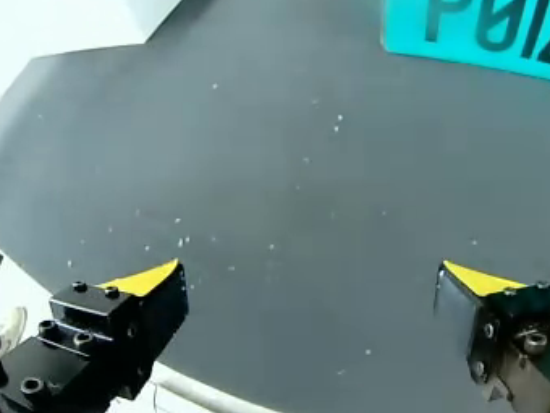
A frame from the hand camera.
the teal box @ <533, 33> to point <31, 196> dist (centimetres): 64
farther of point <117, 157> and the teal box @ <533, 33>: point <117, 157>
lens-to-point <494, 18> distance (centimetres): 26
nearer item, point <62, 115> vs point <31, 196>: point <31, 196>
